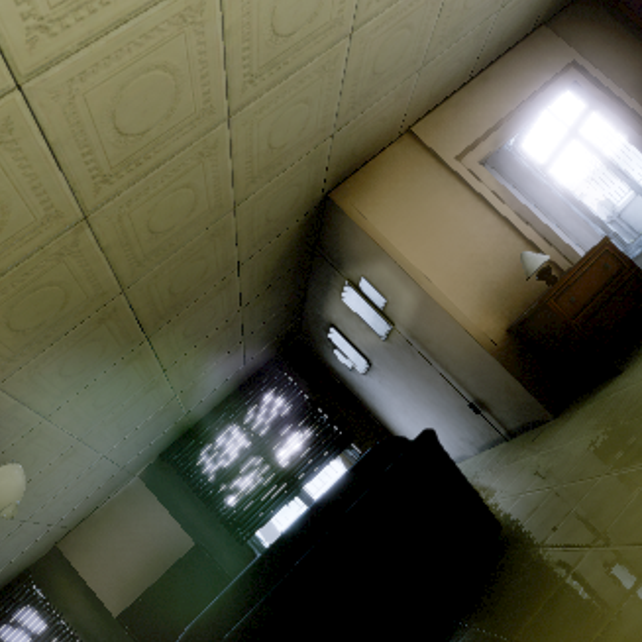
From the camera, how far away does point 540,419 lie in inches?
214

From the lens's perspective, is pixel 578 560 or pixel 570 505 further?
pixel 570 505

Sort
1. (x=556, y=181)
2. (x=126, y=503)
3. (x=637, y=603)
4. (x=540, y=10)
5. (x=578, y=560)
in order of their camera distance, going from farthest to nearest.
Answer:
(x=556, y=181), (x=126, y=503), (x=540, y=10), (x=578, y=560), (x=637, y=603)

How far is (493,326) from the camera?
546 cm

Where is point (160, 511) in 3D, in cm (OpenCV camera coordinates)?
(-216, 256, 831)

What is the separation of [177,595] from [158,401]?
2.70 metres

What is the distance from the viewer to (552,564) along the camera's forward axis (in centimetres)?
267

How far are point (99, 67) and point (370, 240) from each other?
10.9 ft

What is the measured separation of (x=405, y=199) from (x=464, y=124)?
103 cm

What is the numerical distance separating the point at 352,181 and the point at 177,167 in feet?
8.09

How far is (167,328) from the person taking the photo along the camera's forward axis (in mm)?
5398

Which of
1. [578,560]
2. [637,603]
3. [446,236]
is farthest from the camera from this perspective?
[446,236]

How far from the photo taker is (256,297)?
6.54m

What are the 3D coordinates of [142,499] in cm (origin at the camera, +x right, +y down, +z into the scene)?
(-240, 241, 834)

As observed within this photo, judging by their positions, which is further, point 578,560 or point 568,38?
point 568,38

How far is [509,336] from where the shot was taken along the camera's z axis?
5.44 meters

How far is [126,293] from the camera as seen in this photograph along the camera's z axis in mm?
4361

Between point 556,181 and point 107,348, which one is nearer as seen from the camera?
point 107,348

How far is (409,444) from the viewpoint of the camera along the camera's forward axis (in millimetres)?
3542

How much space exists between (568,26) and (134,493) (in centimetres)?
762

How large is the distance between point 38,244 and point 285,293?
13.5 ft

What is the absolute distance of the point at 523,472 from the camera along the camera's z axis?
14.9 feet

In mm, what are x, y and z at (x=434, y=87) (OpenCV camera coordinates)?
(1029, -2106, 5791)
